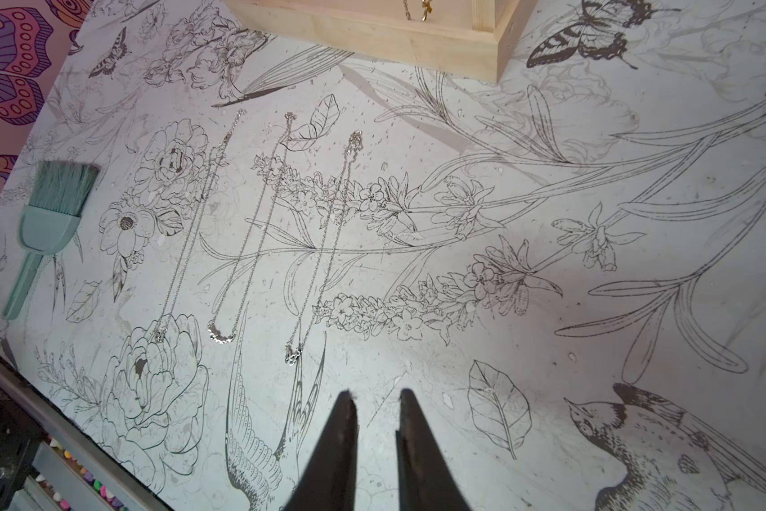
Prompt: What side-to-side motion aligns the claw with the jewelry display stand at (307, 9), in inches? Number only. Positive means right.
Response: -2.4

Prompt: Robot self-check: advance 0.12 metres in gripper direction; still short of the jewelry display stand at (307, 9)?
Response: Yep.

